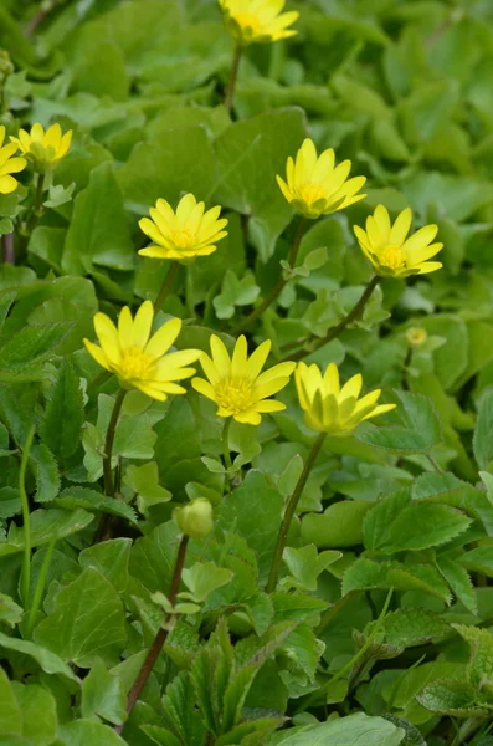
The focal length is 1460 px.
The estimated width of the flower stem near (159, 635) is 0.3 cm.
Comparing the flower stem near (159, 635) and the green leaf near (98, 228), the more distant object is the green leaf.
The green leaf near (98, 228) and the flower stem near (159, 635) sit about 20.7 cm from each other.
